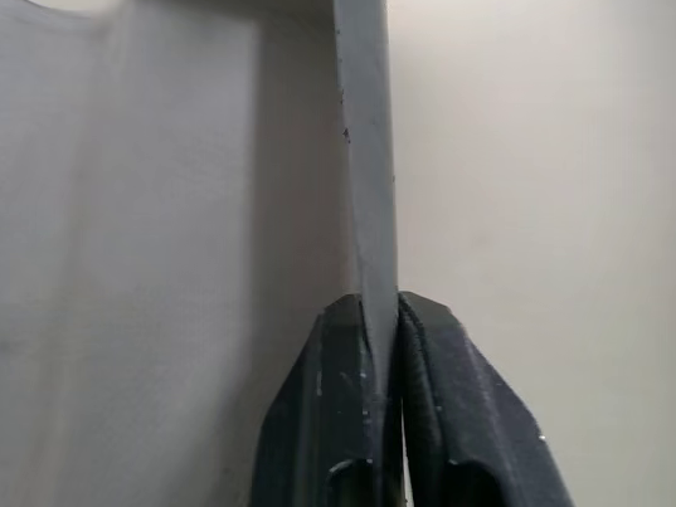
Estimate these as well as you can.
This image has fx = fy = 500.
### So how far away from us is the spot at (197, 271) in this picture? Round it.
4 in

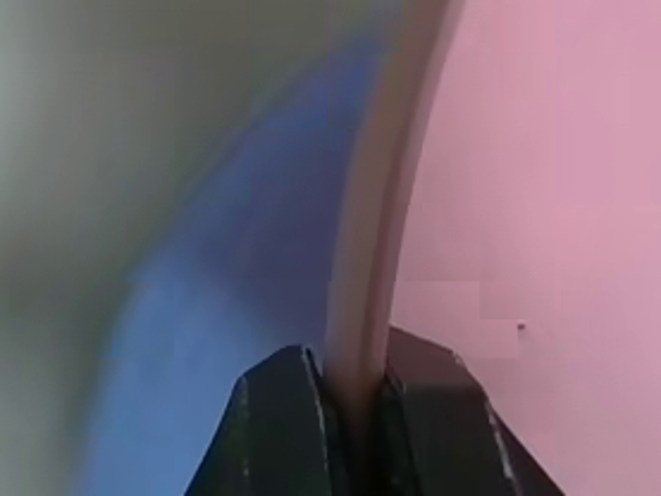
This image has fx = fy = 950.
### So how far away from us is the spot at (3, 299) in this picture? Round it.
6 in

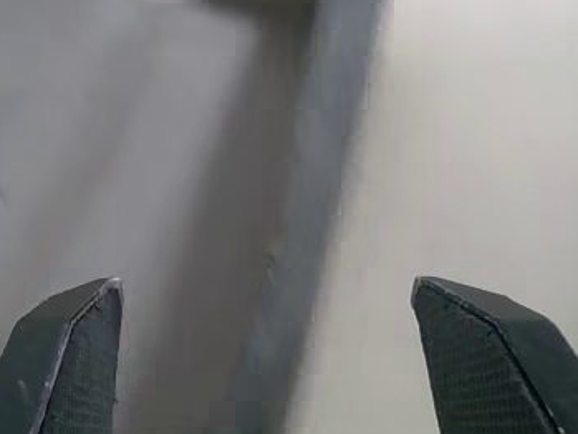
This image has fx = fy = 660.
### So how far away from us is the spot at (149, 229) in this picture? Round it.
6 in

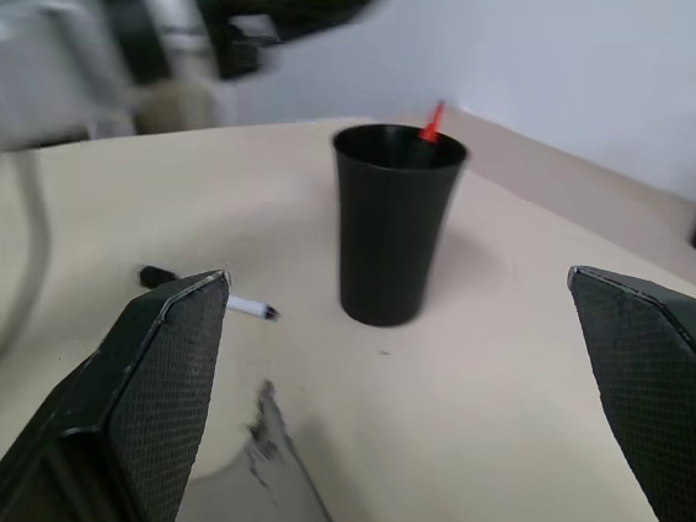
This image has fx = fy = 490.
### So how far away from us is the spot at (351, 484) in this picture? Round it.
9 in

